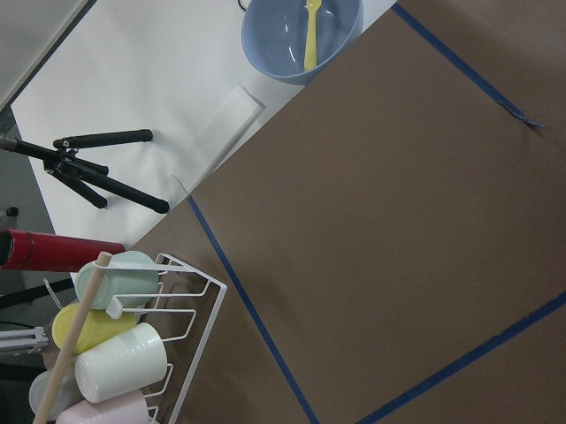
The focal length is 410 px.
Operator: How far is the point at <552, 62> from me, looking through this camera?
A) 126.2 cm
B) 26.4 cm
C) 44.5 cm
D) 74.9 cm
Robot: C
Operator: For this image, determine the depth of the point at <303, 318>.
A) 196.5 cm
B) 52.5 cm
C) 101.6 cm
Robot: B
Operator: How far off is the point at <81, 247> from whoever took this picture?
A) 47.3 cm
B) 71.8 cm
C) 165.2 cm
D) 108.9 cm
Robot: B
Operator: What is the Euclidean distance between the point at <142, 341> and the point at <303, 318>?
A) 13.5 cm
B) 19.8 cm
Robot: B
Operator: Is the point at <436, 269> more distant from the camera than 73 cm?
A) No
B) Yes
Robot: A
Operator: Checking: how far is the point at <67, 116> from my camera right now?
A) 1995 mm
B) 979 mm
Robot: B
